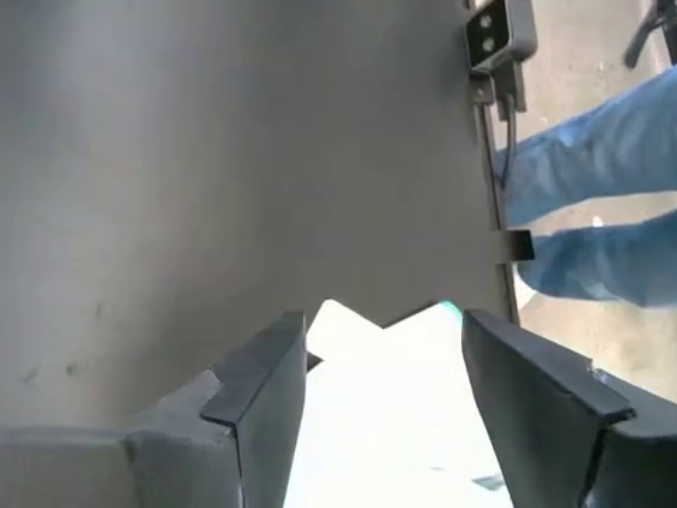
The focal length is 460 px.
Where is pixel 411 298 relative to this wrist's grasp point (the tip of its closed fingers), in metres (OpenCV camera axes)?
(0.039, 0.010, 0.205)

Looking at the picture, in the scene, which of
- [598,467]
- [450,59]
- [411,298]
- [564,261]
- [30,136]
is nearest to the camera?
[598,467]

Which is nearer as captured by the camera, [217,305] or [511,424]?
[511,424]

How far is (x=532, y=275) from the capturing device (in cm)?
112.4

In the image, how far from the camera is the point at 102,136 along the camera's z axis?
26.2cm

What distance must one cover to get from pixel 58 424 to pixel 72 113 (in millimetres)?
169

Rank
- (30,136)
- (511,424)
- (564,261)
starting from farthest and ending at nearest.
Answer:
(564,261), (30,136), (511,424)

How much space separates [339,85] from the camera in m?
0.318

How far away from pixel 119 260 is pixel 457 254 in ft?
0.733

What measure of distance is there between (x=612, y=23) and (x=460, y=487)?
1.874 meters

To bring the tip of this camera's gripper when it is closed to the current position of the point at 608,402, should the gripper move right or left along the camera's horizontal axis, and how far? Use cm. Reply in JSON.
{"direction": "right", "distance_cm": 2.7}

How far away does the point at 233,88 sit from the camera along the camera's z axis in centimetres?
29.2

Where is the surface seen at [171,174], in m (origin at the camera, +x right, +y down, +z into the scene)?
(-0.099, -0.047, 0.272)

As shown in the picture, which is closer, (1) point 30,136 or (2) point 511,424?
(2) point 511,424

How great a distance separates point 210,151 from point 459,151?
0.183 m

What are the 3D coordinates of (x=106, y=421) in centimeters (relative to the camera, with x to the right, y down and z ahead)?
(-12.5, 9.0, 24.3)

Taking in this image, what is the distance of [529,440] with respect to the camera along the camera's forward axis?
76 millimetres

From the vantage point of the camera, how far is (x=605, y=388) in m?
0.067

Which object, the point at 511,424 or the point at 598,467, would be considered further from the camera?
the point at 511,424

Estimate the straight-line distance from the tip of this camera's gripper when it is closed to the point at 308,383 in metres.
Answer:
0.172

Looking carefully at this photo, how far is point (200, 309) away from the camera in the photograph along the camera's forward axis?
26.7 centimetres

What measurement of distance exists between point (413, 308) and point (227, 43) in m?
0.213

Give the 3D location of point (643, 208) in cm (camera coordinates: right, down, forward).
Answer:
(105.0, -15.8, 155.4)

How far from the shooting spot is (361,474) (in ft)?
0.876

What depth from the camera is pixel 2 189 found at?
24.0 centimetres

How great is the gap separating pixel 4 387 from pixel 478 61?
367 millimetres

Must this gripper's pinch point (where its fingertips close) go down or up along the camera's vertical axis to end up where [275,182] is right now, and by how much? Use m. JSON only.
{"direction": "up", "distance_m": 0.066}
